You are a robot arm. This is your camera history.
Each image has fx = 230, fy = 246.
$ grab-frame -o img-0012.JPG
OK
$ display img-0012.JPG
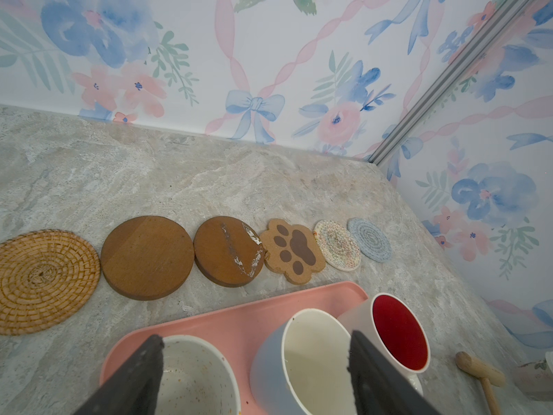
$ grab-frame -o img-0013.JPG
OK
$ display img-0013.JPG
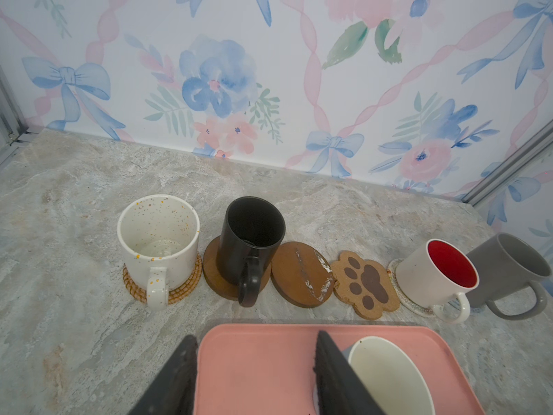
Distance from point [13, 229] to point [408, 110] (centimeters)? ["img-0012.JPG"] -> 90.4 cm
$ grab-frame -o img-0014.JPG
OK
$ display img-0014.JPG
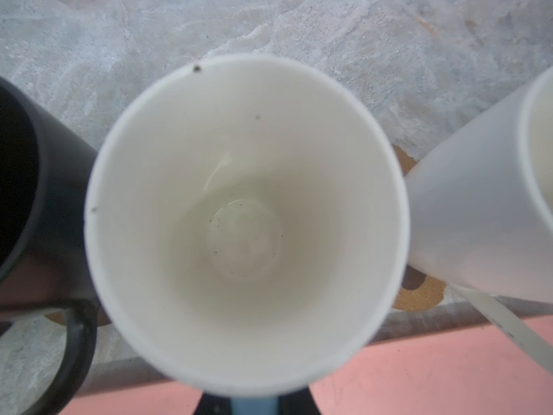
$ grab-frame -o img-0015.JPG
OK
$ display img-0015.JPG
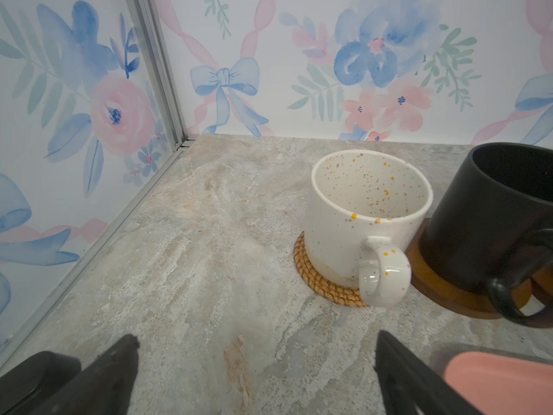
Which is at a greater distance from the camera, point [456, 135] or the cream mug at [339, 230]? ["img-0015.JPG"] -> point [456, 135]
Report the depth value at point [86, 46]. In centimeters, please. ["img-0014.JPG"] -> 19.1 cm
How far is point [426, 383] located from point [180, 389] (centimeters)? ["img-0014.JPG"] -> 16.0 cm
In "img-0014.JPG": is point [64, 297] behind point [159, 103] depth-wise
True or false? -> true
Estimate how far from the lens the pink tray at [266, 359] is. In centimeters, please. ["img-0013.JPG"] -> 29.2 cm
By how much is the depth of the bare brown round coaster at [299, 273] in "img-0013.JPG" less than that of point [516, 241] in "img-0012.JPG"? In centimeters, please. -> 21.1 cm
